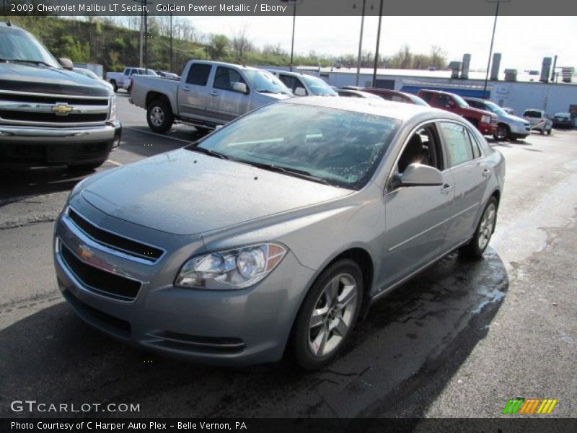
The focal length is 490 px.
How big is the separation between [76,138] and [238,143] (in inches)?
121

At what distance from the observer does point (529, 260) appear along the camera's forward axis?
5.61 meters

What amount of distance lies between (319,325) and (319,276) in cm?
36

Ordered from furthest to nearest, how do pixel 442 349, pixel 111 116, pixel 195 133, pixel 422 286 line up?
pixel 195 133 → pixel 111 116 → pixel 422 286 → pixel 442 349

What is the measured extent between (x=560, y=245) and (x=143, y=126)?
1131 cm

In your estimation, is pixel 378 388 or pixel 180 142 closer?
pixel 378 388

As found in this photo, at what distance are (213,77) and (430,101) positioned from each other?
514 inches

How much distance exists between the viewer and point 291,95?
1211 cm

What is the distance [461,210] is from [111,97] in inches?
193

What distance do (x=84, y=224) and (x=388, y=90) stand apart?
18.3m

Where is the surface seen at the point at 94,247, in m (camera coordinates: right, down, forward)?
(-1.04, 0.16, 2.62)

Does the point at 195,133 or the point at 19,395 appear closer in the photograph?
the point at 19,395

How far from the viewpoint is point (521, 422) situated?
2771 millimetres

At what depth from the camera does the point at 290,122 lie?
13.4ft

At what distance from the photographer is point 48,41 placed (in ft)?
188

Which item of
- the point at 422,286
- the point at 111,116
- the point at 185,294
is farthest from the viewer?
the point at 111,116

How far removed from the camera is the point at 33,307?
3.42 m

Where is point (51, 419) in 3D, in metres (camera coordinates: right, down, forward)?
(-1.16, 0.99, 2.38)

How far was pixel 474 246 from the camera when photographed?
5.26 m

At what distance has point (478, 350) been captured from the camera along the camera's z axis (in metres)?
3.49

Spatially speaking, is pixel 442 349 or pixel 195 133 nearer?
pixel 442 349

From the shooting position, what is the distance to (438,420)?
2.69m

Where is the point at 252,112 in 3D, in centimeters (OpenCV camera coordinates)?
(-35, -101, 470)
